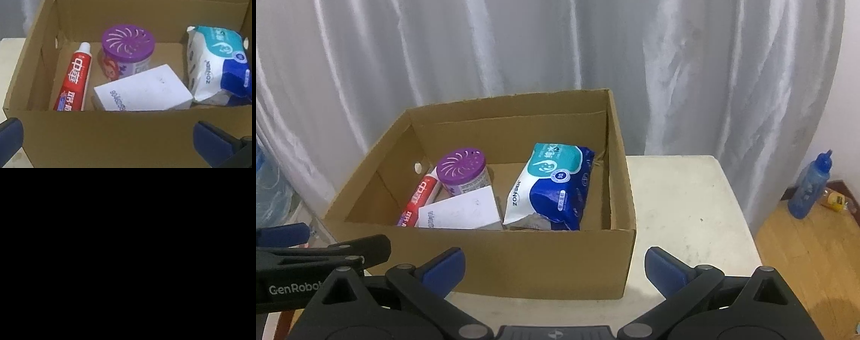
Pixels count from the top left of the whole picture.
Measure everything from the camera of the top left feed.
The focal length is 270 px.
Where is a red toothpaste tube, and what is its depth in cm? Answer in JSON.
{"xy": [73, 82], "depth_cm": 32.0}
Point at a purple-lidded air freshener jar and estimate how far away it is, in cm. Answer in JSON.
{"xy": [128, 51], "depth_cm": 32.7}
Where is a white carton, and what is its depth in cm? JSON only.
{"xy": [142, 89], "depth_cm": 29.5}
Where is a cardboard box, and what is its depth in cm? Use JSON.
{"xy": [107, 141], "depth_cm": 22.2}
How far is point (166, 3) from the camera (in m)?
0.39
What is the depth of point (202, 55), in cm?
33.0
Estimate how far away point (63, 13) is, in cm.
40.4
